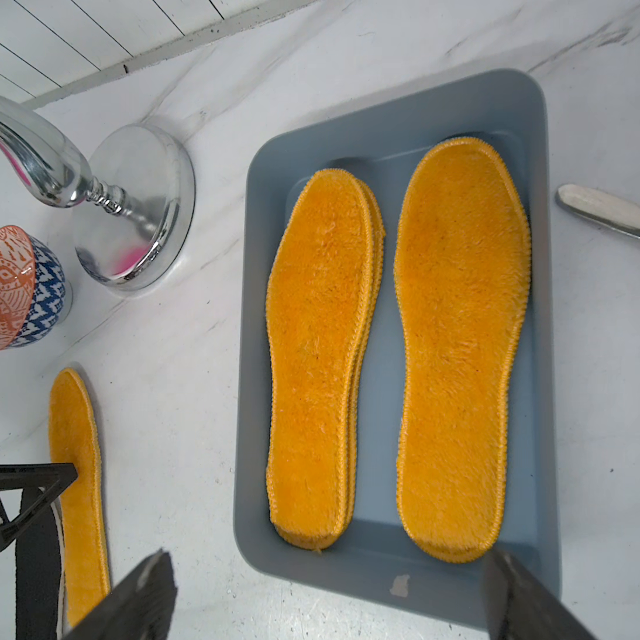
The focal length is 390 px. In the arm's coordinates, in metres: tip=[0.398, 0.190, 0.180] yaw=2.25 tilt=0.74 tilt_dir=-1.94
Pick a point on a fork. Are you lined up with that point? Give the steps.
Fork: at (619, 215)
Where the gripper would land if lowered straight down: (439, 485)
Offset right in the picture ≈ 0.101 m
Offset up in the picture ≈ 0.137 m
Picture right, in the arm's axes = (cos(yaw), sin(yaw)) = (cos(2.25), sin(2.25)) = (-0.628, 0.778)
Picture up, in the arm's axes = (-sin(yaw), cos(yaw)) = (-0.778, -0.628)
Move = offset right * picture right + offset up * picture up = 0.101 * (-0.628, 0.778) + 0.137 * (-0.778, -0.628) = (-0.170, -0.007) m
Target = tip + move = (0.398, 0.190) + (-0.170, -0.007) = (0.228, 0.183) m
Distance to move = sqrt((-0.170)^2 + (-0.007)^2) = 0.170 m
Lined up (within 0.02 m)? 0.170 >= 0.02, so no
